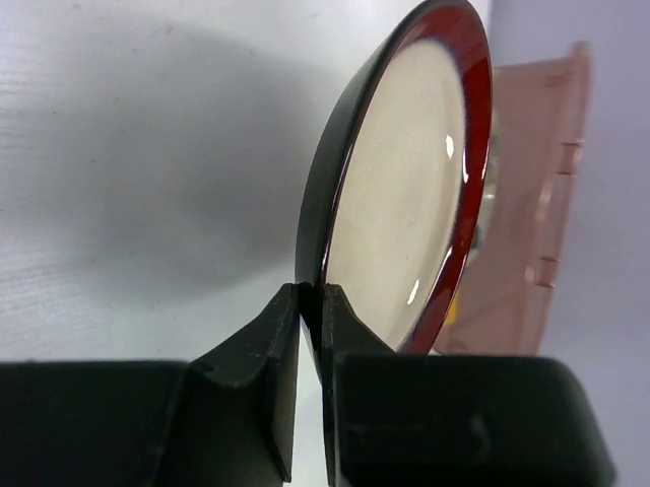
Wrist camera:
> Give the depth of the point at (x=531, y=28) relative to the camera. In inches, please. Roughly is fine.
25 in
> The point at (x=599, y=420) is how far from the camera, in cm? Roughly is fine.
69 cm
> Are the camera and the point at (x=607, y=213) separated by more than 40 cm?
yes
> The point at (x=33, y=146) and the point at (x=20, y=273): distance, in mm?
52 mm
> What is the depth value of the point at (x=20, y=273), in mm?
162 mm
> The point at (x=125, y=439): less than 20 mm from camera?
no
